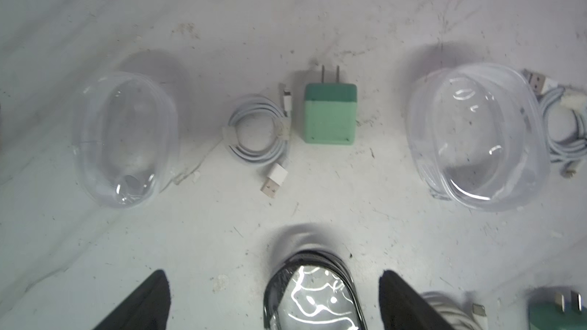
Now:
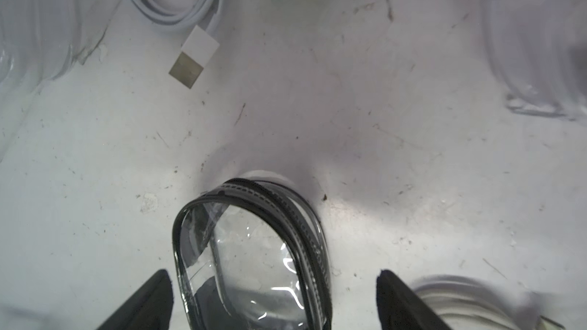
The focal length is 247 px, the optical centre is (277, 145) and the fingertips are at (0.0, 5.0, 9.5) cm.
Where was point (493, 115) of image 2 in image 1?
[426, 199]
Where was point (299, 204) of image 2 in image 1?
[338, 262]
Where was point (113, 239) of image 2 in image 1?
[181, 323]
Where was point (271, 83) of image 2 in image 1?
[314, 190]
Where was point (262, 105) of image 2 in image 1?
[309, 203]
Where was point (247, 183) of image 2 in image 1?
[311, 252]
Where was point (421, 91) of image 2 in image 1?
[392, 190]
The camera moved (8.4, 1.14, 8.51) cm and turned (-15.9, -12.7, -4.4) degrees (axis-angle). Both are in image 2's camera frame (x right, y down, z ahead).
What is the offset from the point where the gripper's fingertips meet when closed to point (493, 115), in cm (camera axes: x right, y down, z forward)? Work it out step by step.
Same point in image 1: (426, 199)
Lens distortion: small, but non-square pixels can throw off triangulation
Depth by eye: about 10.3 cm
Right of the camera = (x - centre x) * depth / focal length = (493 - 277) * 10.3 / 247 = 9.0 cm
Down from the camera = (y - centre y) * depth / focal length = (115 - 145) * 10.3 / 247 = -1.3 cm
Offset = (right, down, depth) - fingertips = (9.0, -1.3, 10.3) - (0.0, 5.0, 9.5) = (9.0, -6.3, 0.8) cm
If I closed now, would that point be between the fingertips? no
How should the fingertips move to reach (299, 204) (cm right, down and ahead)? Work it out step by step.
Same point in image 1: (338, 262)
Lens distortion: small
With the camera's turn undone = (338, 262) rotated by (15.9, 12.7, 4.4) degrees = (385, 198)
Parallax in x = 385 - 299 = 86 px
Pixels from centre = 385 - 277 = 108 px
Depth = (focal length * move right - pixels from centre * move ahead) / parallax = (247 * 8.4 - 108 * 8.51) / 86 = (2074.8 - 919.08) / 86 = 1155.72 / 86 = 13.4 cm
Right of the camera: about 1.2 cm
Down from the camera: about 3.0 cm
Offset = (right, down, depth) - fingertips = (1.2, 3.0, 13.4) - (0.0, 5.0, 9.5) = (1.2, -2.0, 3.9) cm
If I closed now, would that point be between the fingertips? no
